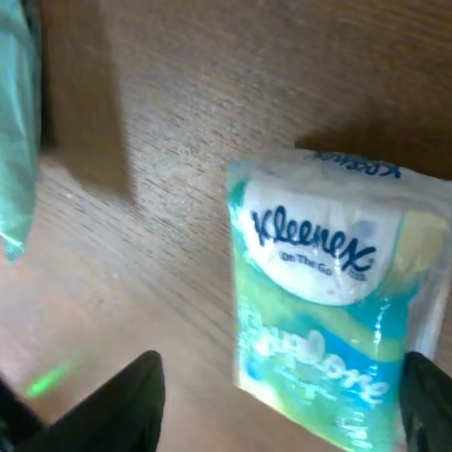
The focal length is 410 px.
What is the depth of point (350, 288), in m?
0.08
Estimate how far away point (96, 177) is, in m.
0.18
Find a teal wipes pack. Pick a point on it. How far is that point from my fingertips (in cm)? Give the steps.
Where the fingertips would meet: pixel (276, 374), depth ≈ 9.5 cm
Teal wipes pack: pixel (347, 224), depth ≈ 7.9 cm
Forward = object depth - fingertip depth = 7.9 - 9.5 = -1.6 cm
Right of the fingertips ≈ 1.4 cm
Down from the fingertips ≈ -3.5 cm
Straight-line distance = sqrt(forward^2 + right^2 + down^2) = sqrt((-1.6)^2 + 1.4^2 + (-3.5)^2) = 4.1 cm
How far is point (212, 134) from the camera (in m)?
0.13
